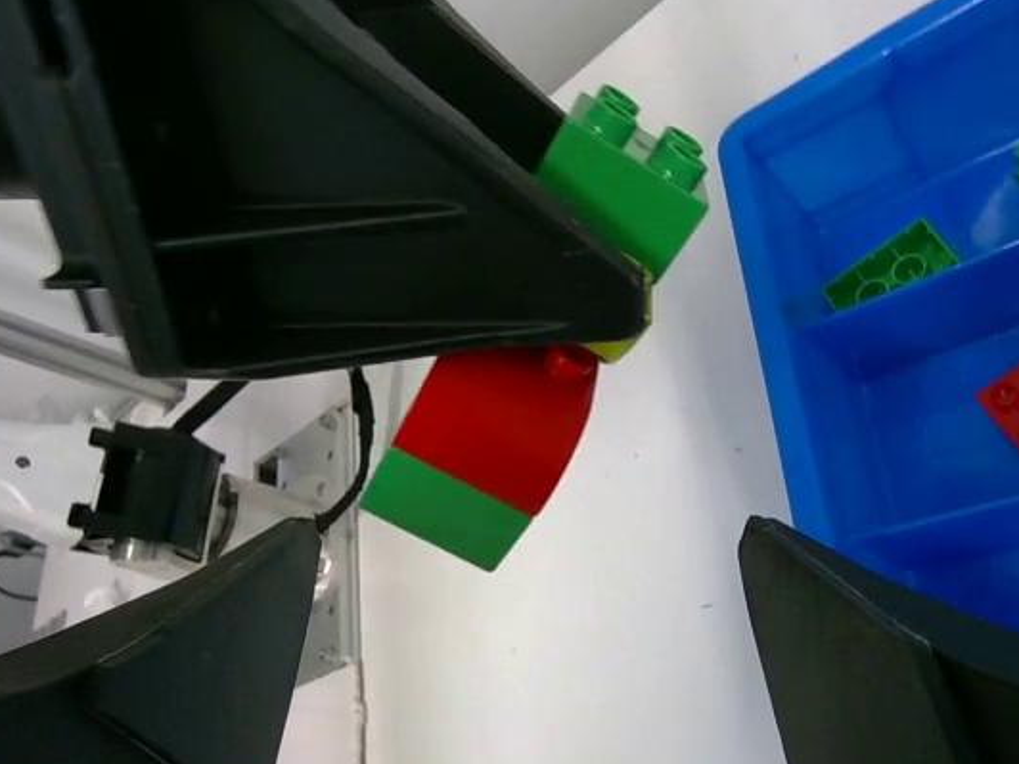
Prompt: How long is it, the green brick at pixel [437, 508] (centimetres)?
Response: 3.0 centimetres

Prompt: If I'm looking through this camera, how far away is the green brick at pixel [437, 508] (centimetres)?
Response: 14.7 centimetres

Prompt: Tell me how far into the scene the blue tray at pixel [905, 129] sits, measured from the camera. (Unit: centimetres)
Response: 30.0 centimetres

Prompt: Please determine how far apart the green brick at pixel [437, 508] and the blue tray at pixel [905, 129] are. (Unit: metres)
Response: 0.263 metres

